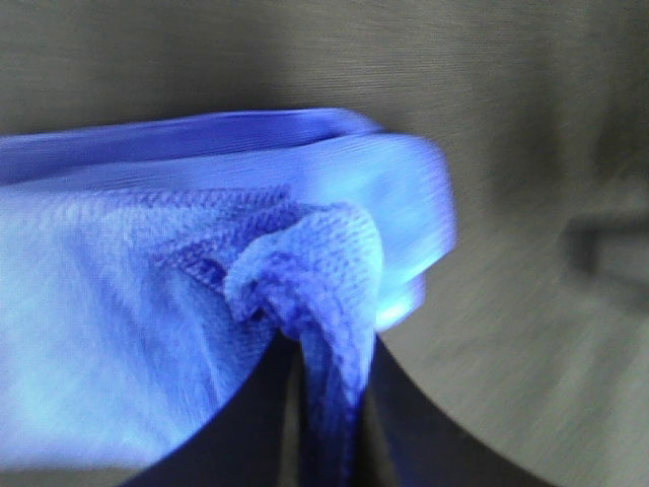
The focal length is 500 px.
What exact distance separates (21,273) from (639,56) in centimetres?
33.4

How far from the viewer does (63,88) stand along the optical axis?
18.6cm

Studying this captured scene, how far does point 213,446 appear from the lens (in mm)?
68

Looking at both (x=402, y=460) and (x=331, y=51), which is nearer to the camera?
(x=402, y=460)

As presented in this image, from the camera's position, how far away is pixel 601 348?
31.0 centimetres

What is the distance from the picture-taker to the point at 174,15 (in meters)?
0.20

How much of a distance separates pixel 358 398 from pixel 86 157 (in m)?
0.14

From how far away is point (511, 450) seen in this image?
28.9 cm

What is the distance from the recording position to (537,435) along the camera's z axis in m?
0.30

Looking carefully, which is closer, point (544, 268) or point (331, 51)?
point (331, 51)

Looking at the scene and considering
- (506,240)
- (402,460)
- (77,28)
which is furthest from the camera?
(506,240)

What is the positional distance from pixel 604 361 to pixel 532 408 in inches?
2.37

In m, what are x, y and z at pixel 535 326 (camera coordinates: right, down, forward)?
(0.122, 0.060, 0.288)

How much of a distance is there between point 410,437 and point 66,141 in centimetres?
16.1

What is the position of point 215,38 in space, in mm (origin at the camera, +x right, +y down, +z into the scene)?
(-43, -74, 204)

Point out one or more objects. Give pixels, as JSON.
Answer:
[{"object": "towel", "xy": [153, 305]}]

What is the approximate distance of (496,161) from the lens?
265 mm

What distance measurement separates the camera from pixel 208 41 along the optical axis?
203 millimetres
